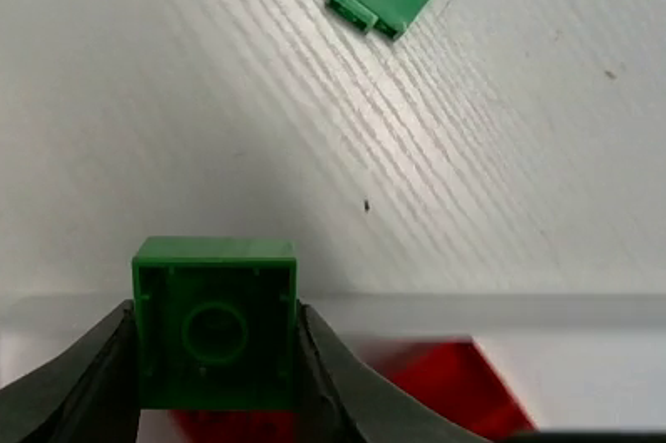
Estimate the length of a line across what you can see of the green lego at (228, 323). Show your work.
Physical size ≈ 3.1 cm
Edges: (138, 323), (295, 323)
Size in pixels = 295 - 138 = 157 px
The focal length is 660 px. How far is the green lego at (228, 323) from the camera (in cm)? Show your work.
Distance = focal length × physical size / size in pixels = 660 × 3.1 / 157 = 13.0 cm
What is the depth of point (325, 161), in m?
0.20
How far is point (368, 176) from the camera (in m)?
0.20
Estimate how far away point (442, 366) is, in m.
0.18
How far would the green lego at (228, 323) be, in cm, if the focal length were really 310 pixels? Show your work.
Distance = focal length × physical size / size in pixels = 310 × 3.1 / 157 = 6.1 cm
